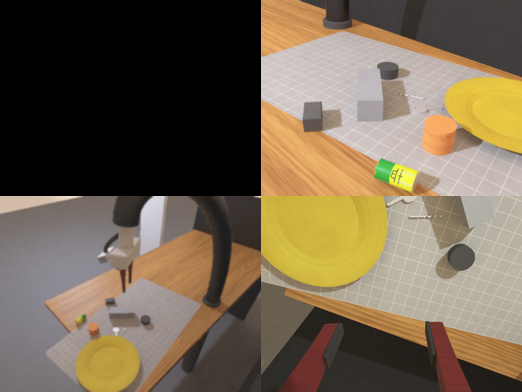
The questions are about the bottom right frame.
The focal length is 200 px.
What distance separates the spot at [393, 202] from the camera, in cm? -> About 33.3 centimetres.
So how far away from us is the spot at [508, 272] in this picture, in cm? -> About 38.0 centimetres.
Which one is farther, camera-wise: the spot at [289, 313] or the cap at pixel [460, 256]? -> The spot at [289, 313].
